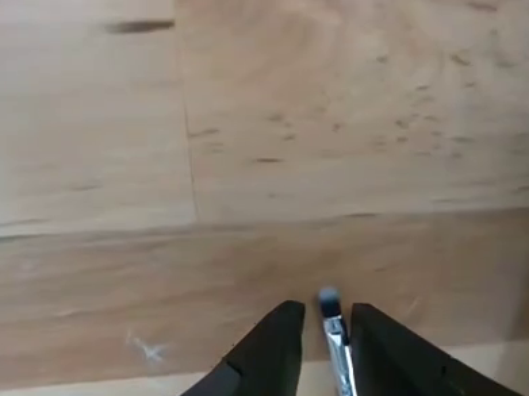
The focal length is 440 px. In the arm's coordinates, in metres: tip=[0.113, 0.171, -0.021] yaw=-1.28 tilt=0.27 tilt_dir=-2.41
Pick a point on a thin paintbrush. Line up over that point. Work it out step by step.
Thin paintbrush: at (332, 338)
Where the gripper would land: (329, 317)
Offset right in the picture ≈ -0.002 m
Offset up in the picture ≈ 0.002 m
Picture right, in the arm's axes = (cos(yaw), sin(yaw)) = (cos(-1.28), sin(-1.28)) = (0.287, -0.958)
Picture up, in the arm's axes = (-sin(yaw), cos(yaw)) = (0.958, 0.287)
Move = offset right · picture right + offset up · picture up = -0.002 · (0.287, -0.958) + 0.002 · (0.958, 0.287) = (0.001, 0.002) m
Target = tip + move = (0.113, 0.171) + (0.001, 0.002) = (0.114, 0.173) m
Length of the move = √(0.001² + 0.002²) = 0.002 m
Lined up before moving (within 0.02 m)? 0.002 < 0.02, so yes
